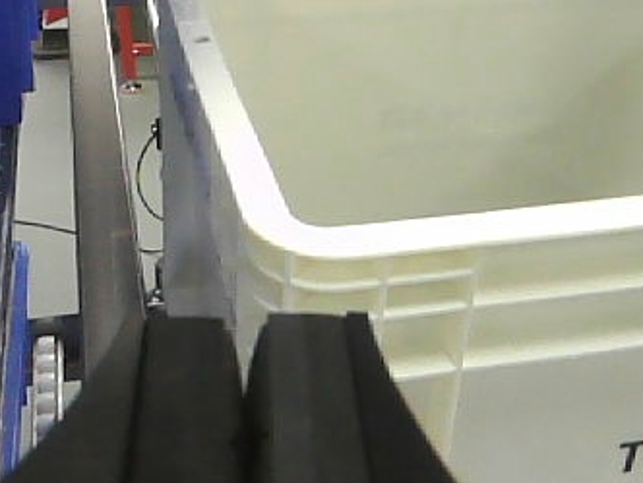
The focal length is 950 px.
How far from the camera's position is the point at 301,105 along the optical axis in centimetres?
54.4

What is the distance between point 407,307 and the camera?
0.942 feet

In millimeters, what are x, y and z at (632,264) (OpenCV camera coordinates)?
(93, 6, 301)

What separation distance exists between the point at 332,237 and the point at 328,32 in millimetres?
280

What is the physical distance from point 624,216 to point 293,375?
0.207 m

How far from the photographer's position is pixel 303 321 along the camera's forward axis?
0.379 ft

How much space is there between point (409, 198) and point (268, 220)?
1.085ft

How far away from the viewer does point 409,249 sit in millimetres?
270

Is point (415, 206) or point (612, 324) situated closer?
point (612, 324)

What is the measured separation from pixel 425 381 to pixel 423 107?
0.288 m

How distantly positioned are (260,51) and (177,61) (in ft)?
0.442

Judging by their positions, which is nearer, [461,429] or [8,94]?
[461,429]

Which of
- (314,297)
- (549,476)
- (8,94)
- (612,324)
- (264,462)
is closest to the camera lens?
(264,462)

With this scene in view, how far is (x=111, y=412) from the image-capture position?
0.320 feet

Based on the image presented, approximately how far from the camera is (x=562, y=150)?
60.9 centimetres

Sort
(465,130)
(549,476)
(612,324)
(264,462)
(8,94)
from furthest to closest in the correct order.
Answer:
(8,94) → (465,130) → (549,476) → (612,324) → (264,462)

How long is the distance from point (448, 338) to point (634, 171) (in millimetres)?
374

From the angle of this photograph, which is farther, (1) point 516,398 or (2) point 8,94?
(2) point 8,94

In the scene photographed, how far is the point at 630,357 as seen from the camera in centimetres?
32.7

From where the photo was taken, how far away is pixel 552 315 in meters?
0.306

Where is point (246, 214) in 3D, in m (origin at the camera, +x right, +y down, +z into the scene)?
(-0.022, -0.008, 0.277)

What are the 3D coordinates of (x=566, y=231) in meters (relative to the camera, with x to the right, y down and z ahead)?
(0.070, -0.003, 0.283)

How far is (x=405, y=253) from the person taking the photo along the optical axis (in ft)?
0.886
